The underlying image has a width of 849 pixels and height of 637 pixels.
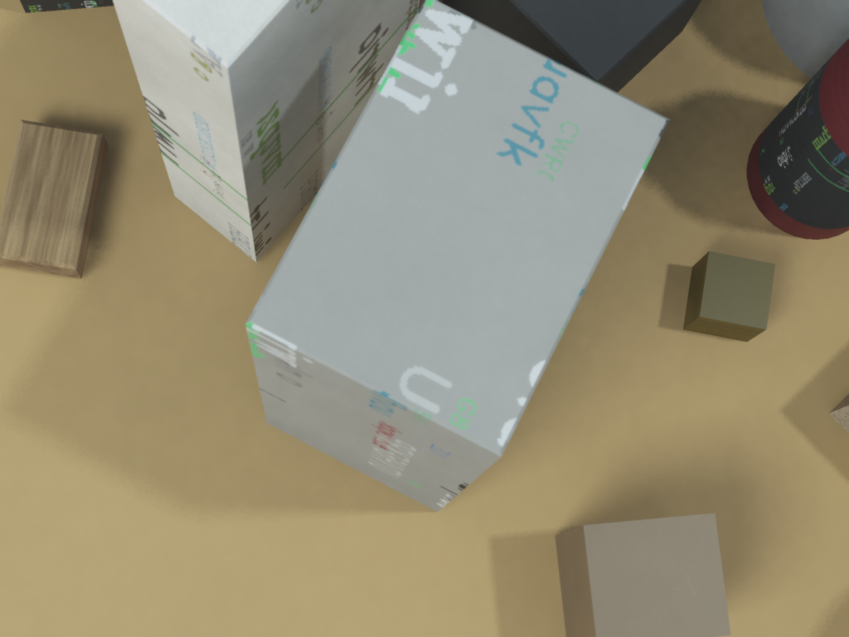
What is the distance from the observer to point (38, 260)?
1.648ft

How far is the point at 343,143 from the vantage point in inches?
20.04

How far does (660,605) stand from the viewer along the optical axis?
1.498ft

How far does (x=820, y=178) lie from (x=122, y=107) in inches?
9.43

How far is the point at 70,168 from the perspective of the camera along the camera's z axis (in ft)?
1.669

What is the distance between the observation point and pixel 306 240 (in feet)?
1.137

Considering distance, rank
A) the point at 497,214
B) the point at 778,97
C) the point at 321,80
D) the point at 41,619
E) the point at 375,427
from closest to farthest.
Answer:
the point at 497,214
the point at 375,427
the point at 321,80
the point at 41,619
the point at 778,97

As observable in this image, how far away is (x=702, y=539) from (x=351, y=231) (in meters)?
0.176

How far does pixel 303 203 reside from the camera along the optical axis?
1.714ft

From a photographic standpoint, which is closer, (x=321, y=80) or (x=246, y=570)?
(x=321, y=80)

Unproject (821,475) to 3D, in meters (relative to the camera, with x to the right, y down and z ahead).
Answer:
(0.137, 0.054, 0.524)

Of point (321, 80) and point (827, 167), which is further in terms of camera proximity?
point (827, 167)

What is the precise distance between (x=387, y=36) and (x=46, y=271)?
5.84 inches

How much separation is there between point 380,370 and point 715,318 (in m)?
0.198

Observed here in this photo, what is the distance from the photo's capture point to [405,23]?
46.4 centimetres

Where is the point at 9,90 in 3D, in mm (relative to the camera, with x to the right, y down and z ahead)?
(-145, -80, 530)

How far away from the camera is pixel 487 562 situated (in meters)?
0.510

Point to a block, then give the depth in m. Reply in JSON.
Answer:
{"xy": [729, 296], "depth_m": 0.510}
